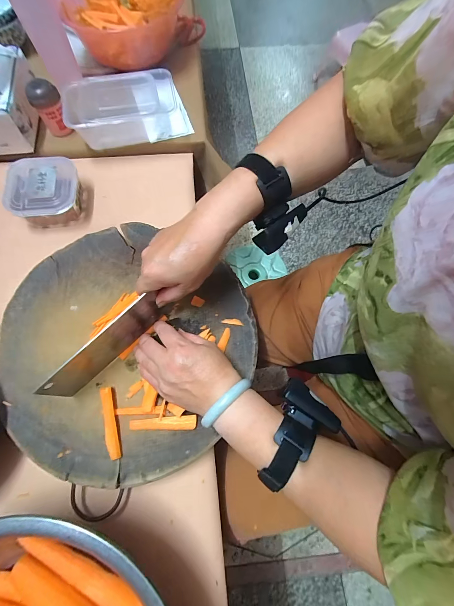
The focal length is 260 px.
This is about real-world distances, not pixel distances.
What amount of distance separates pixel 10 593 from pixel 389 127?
60.3cm

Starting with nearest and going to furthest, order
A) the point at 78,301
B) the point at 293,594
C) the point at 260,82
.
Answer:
the point at 78,301 < the point at 293,594 < the point at 260,82

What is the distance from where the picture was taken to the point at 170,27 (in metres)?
0.513

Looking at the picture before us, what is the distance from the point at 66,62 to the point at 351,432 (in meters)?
0.864

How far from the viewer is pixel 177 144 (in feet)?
1.730

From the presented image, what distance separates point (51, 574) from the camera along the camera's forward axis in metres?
0.278

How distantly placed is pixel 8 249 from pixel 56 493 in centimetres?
39.3

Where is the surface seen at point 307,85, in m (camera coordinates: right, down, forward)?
(0.539, -1.462, 1.816)

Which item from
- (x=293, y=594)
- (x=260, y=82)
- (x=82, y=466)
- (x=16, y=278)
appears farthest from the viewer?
(x=260, y=82)

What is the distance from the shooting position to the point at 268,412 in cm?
28.1

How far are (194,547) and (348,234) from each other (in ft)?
4.477

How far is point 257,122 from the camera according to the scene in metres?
1.660

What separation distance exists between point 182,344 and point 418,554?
0.257 meters

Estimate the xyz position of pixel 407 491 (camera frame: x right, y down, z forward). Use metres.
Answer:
(0.151, 0.158, 0.226)

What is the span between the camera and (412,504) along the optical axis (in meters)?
0.219

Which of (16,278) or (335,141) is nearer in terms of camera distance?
(335,141)

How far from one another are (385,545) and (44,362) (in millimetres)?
404

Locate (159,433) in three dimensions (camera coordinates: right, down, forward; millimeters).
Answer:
(-87, 166, 329)

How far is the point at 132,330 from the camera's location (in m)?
0.357

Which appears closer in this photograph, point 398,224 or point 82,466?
point 398,224

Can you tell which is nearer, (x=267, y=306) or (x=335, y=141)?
(x=335, y=141)

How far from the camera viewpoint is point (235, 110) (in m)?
1.672

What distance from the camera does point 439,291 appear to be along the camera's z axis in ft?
0.673
